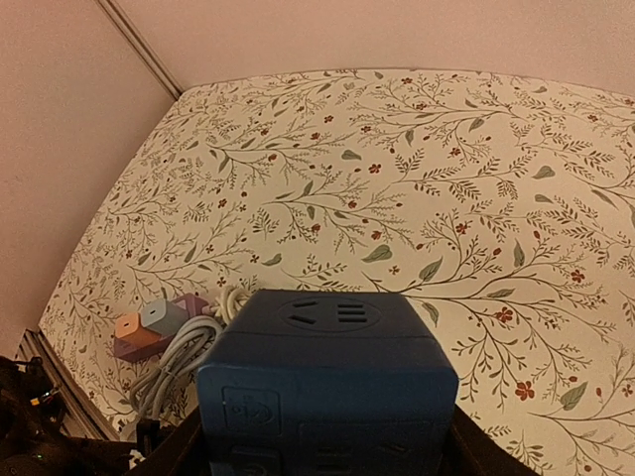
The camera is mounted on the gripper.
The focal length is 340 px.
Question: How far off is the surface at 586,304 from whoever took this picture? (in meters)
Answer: It's about 0.254 m away.

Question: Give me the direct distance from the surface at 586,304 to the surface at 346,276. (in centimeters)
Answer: It comes to 25.9 cm.

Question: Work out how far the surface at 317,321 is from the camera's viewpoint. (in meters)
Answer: Roughly 0.092 m from the viewpoint.

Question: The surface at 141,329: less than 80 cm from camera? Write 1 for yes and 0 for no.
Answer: 1

